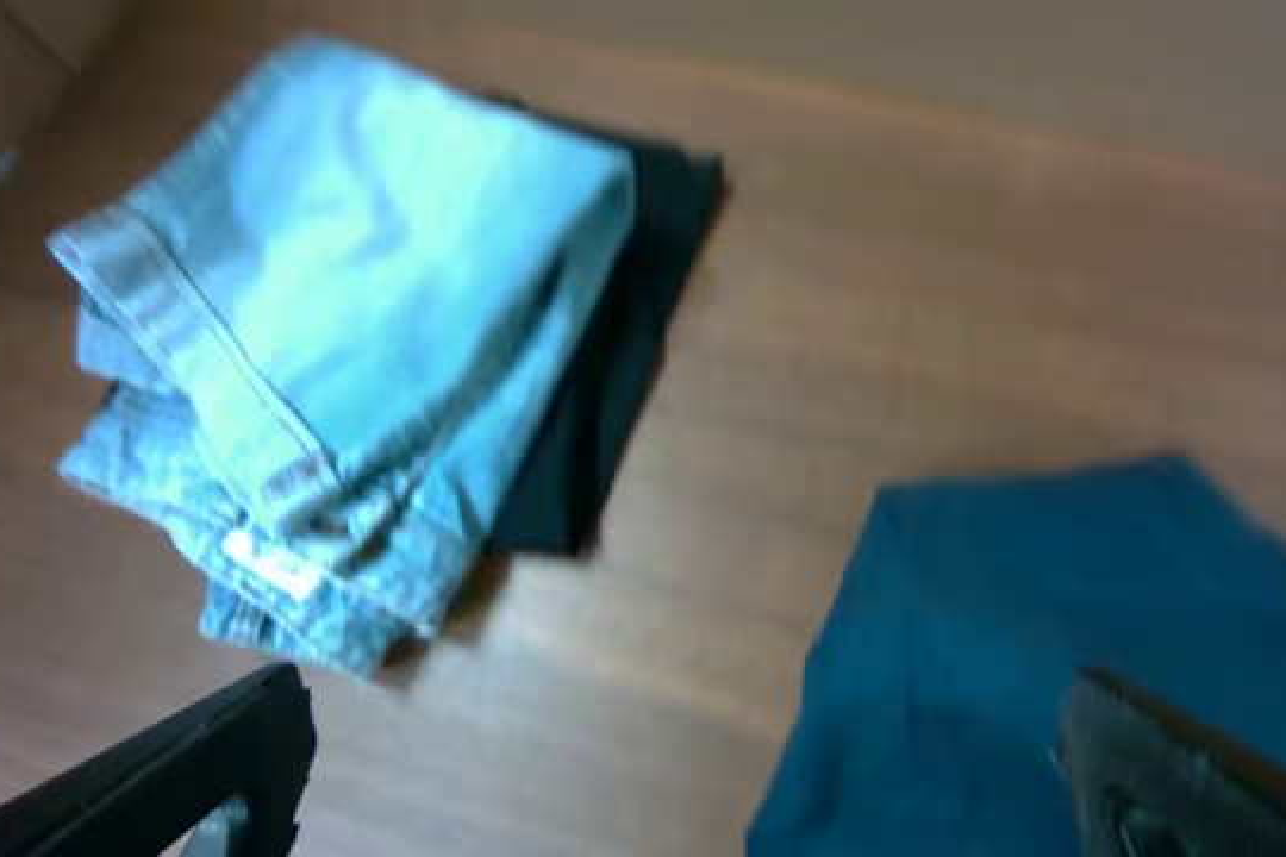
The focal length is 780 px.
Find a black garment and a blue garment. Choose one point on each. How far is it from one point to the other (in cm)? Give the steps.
Black garment: at (551, 513), depth ≈ 37.0 cm
Blue garment: at (344, 274), depth ≈ 38.1 cm
Offset across the image ≈ 15.7 cm
Depth offset = 38.1 - 37.0 = 1.1 cm
Total distance = √(offset across the image² + depth offset²) = √(15.7² + 1.1²) = 15.7 cm
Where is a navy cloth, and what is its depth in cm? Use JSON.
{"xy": [1027, 579], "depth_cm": 35.3}
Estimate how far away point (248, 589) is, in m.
0.34
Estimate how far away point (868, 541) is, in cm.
38.1
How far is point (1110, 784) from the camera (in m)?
0.08
